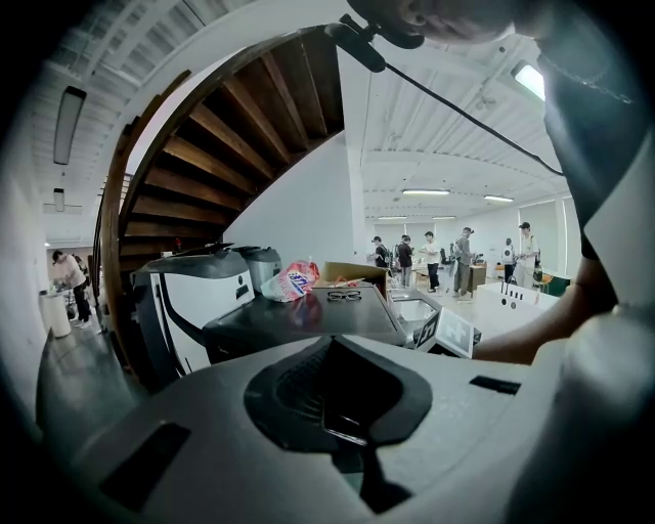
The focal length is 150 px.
(1) Is it the case that the surface at (352, 166) lies farther from the camera than the surface at (303, 273)? True or false?
Solution: True.
(2) From the camera's point of view, is the surface at (367, 318) more than 20 centimetres away? True or false?
Solution: True.
(3) Guess how far the surface at (339, 163) is from the lens. A rough figure will do. Tell me briefly.
Solution: Somewhere near 165 centimetres.
(4) If I'm looking through this camera, how far away is the surface at (277, 207)? A rough figure will do. Tell me briefly.
Solution: 174 centimetres from the camera.
(5) Distance from the surface at (386, 190) to the surface at (277, 207)? A rough figure will do. Tell me briefly.
Solution: My estimate is 332 centimetres.
(6) Measure how far the surface at (352, 166) and the surface at (339, 163) are from each other. A rough figure will do. Tell me briefly.
Solution: About 29 centimetres, straight-line.
